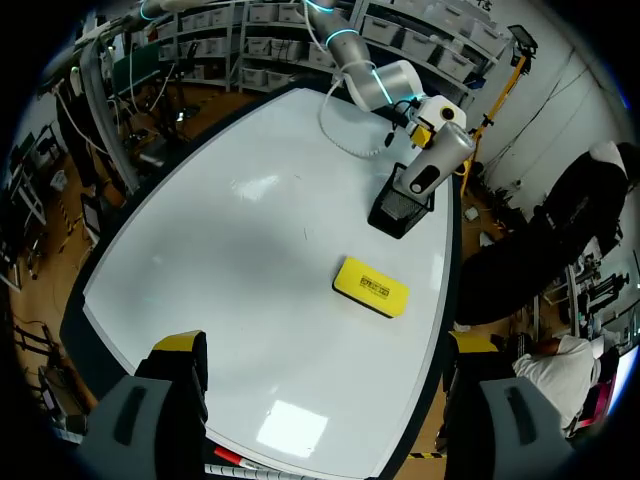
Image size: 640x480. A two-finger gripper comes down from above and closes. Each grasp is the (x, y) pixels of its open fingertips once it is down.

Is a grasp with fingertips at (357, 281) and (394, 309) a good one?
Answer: No

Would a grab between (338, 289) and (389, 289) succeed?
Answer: No

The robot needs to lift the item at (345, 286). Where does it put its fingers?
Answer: [[362, 318], [367, 263]]

